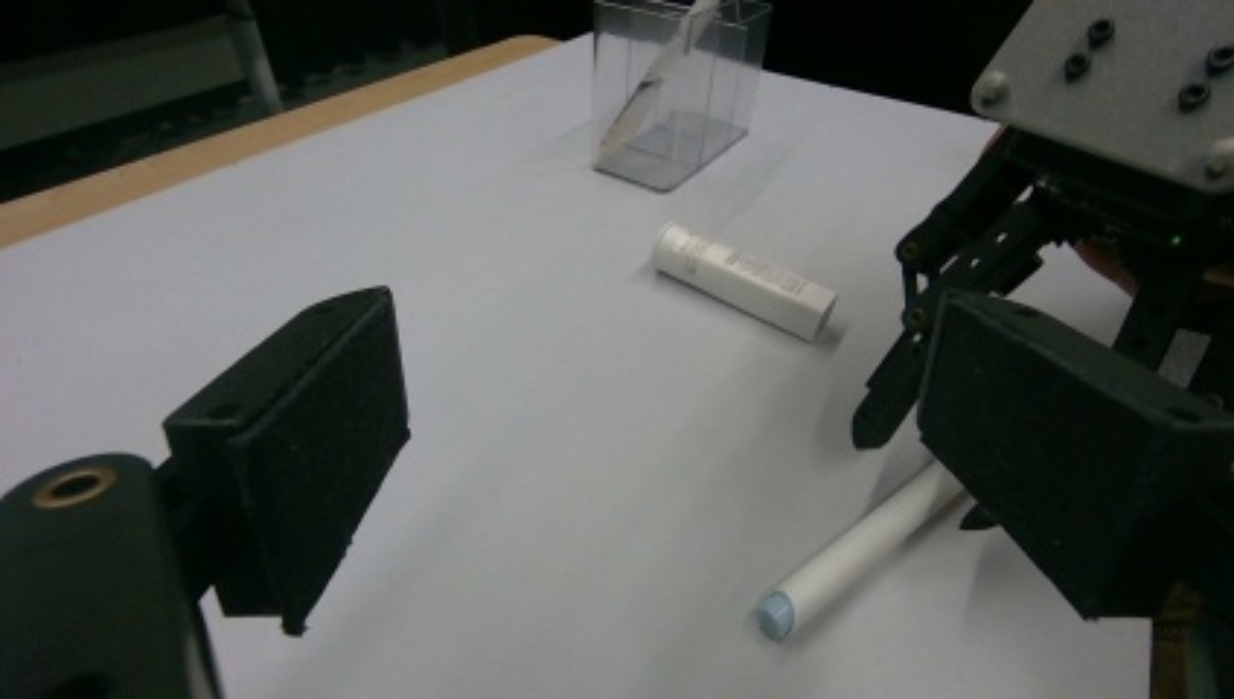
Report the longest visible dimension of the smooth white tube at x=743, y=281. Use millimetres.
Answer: 89 millimeters
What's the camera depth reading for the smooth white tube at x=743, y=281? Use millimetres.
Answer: 296 millimeters
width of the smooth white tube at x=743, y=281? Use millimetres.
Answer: 25 millimeters
